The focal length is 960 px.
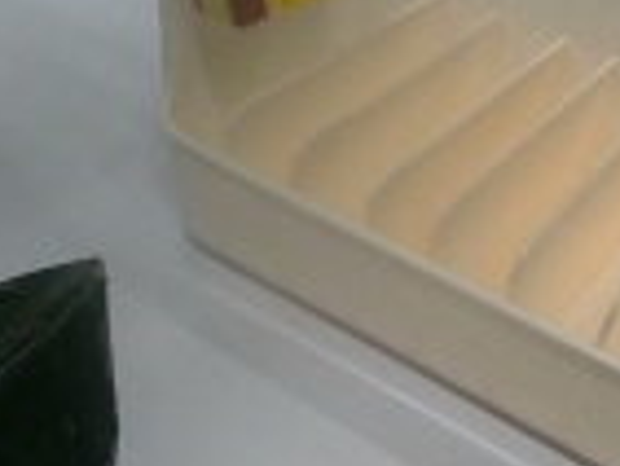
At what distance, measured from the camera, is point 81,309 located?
0.274 ft

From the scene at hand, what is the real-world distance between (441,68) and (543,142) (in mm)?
51

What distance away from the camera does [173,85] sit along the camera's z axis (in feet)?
1.051

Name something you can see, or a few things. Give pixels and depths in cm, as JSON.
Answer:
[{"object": "tray", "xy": [463, 323], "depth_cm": 26.6}]

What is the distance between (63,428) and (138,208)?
284mm

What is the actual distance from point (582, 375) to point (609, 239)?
0.292 feet

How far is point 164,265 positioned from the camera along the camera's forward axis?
0.336 m

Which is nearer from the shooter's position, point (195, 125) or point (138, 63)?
point (195, 125)

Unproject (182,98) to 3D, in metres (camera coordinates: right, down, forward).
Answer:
(-0.041, -0.044, 0.325)

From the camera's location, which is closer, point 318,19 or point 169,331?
point 169,331

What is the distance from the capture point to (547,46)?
1.166ft

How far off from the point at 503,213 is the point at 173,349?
11.2 cm

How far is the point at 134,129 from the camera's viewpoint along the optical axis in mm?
401

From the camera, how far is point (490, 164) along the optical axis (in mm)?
284

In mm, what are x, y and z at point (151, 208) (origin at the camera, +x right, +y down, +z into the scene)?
(-57, -9, 360)

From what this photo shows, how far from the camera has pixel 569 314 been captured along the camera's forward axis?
314 millimetres

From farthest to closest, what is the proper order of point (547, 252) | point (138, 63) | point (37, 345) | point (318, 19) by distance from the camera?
point (138, 63) > point (318, 19) > point (547, 252) > point (37, 345)

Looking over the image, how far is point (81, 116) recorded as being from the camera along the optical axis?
40.7 cm
